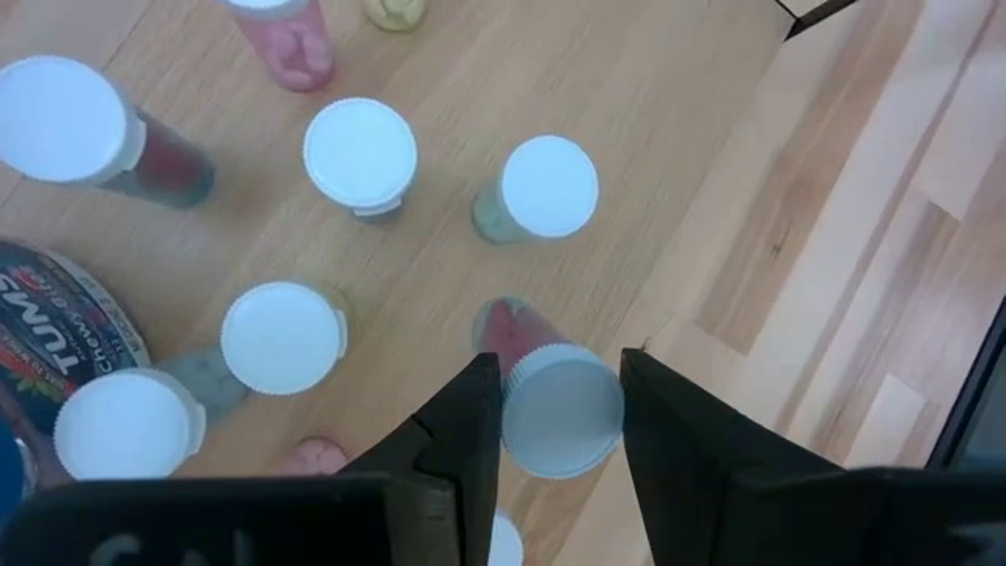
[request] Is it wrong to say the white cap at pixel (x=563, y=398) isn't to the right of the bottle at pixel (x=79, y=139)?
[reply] yes
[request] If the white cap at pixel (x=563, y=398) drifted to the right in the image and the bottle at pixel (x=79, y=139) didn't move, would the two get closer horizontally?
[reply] no
